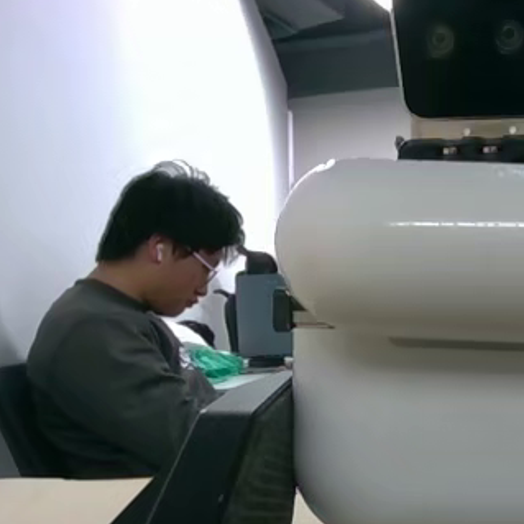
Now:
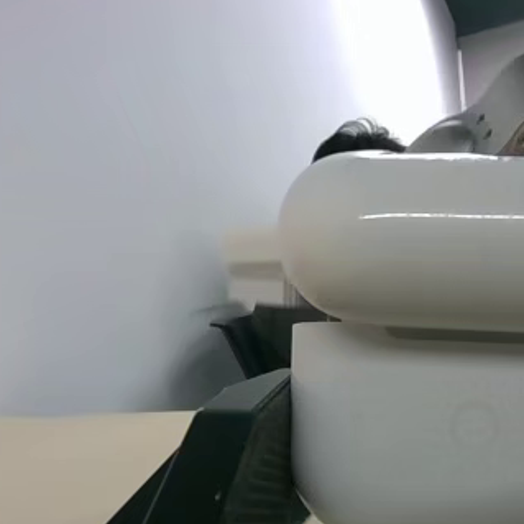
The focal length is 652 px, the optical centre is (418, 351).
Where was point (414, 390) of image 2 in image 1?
moved
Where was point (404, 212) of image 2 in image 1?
moved
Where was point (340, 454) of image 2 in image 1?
moved
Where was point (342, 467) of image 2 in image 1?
moved
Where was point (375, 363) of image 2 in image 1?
moved
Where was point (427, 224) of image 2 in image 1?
moved
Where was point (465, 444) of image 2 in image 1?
moved
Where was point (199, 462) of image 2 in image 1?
on the gripper
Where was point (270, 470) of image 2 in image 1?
on the gripper
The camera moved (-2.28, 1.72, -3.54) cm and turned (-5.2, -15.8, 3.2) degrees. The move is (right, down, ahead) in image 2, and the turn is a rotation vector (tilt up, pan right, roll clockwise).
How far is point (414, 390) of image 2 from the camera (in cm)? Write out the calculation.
In image 1: it moved, so can't triangulate
Depth: about 8.5 cm
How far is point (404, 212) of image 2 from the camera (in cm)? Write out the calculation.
In image 1: it moved, so can't triangulate
Depth: about 7.8 cm
